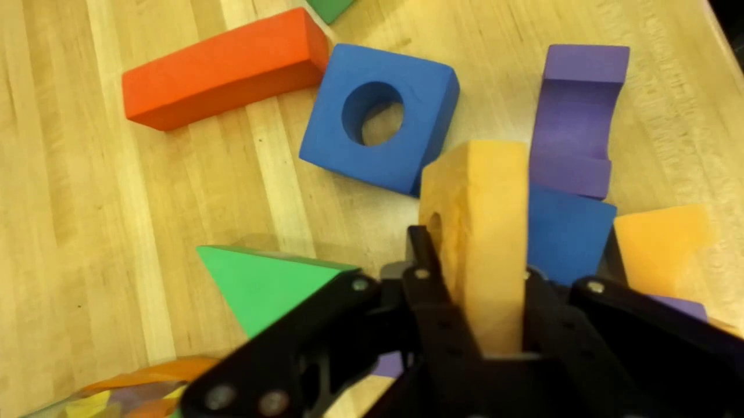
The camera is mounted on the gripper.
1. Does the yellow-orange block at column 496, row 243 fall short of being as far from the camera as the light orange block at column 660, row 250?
yes
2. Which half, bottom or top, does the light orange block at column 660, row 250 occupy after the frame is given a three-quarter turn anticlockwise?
bottom
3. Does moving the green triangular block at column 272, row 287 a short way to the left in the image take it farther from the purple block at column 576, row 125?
yes
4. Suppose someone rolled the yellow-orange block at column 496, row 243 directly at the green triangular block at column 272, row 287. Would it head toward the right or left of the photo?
left
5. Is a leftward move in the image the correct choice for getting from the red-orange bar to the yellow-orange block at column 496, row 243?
no
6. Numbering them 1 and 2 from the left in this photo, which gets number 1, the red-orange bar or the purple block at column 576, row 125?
the red-orange bar
